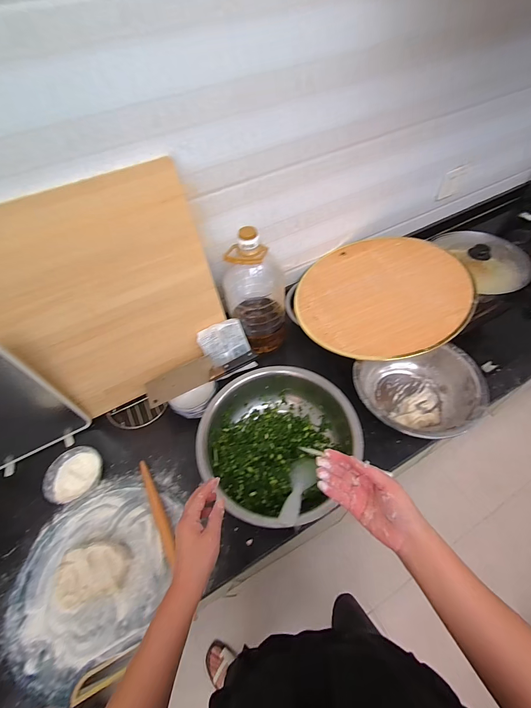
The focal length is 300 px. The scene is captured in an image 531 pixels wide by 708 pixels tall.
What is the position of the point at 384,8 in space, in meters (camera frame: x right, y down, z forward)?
(0.234, -0.679, 0.599)

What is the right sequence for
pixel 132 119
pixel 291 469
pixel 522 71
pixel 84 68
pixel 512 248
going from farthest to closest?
pixel 522 71 → pixel 512 248 → pixel 291 469 → pixel 132 119 → pixel 84 68

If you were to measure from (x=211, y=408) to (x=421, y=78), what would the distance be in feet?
3.061

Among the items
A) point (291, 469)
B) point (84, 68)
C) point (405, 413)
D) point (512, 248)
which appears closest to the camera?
point (84, 68)

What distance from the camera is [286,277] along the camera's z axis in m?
0.938

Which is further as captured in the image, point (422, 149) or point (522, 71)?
point (522, 71)

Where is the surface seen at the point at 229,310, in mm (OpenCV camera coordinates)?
(-99, -119, 838)

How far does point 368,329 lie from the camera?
79.1 centimetres

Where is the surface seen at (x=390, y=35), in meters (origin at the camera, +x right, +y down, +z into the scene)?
(0.262, -0.669, 0.640)

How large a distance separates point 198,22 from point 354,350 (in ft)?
2.229

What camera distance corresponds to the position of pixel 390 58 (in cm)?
67.3

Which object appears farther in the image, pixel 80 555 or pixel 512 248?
pixel 512 248

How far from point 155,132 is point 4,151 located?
242 millimetres

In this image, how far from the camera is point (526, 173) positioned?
124.8cm

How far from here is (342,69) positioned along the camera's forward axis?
0.637m

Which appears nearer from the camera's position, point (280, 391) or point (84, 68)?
point (84, 68)

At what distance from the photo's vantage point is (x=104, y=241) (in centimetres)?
64.7

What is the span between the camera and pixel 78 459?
0.717 m

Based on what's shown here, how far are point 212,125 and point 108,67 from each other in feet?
0.612

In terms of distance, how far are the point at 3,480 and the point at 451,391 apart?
111.4 centimetres

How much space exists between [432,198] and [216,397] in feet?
3.307

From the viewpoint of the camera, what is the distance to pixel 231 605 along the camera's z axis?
3.710 feet

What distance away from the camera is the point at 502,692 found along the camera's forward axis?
294mm
